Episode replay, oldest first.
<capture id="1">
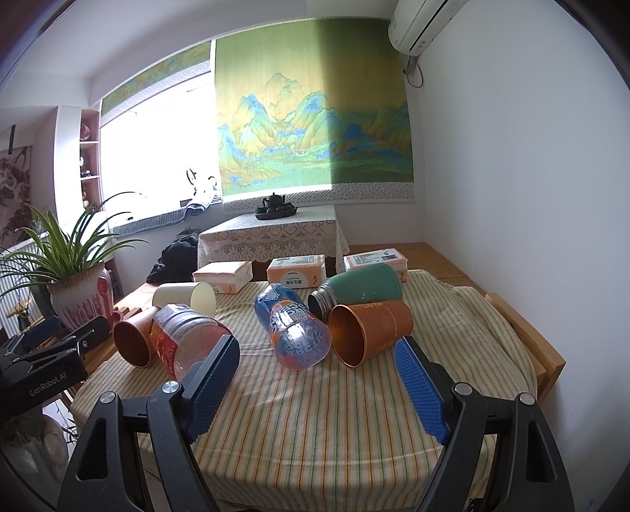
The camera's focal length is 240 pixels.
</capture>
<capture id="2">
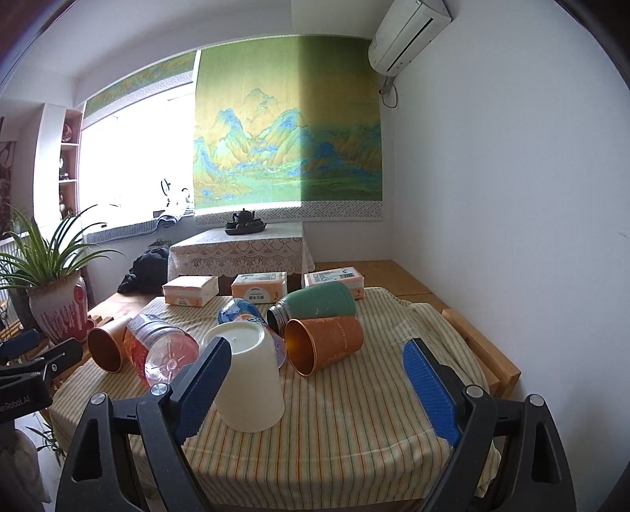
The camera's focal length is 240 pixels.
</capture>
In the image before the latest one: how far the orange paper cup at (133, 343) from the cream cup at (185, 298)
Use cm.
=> A straight line from the orange paper cup at (133, 343) to the cream cup at (185, 298) would be 11.4 centimetres long.
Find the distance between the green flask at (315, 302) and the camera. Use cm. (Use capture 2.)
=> From the look of it, the green flask at (315, 302) is 34.1 centimetres from the camera.
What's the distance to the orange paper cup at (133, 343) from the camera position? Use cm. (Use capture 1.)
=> From where the picture was taken, the orange paper cup at (133, 343) is about 27.8 centimetres away.
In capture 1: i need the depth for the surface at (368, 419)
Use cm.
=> The surface at (368, 419) is at a depth of 19.1 centimetres.
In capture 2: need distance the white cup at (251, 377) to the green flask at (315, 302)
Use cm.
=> distance from the white cup at (251, 377) to the green flask at (315, 302) is roughly 17.3 centimetres
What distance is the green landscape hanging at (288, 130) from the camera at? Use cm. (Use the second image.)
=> The camera sees the green landscape hanging at (288, 130) at a depth of 157.2 centimetres.
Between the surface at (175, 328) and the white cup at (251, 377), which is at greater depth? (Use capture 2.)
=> Out of the surface at (175, 328) and the white cup at (251, 377), the one further from the camera is the surface at (175, 328).
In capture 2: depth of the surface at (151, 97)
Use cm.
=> The surface at (151, 97) appears at a camera distance of 134.9 centimetres.
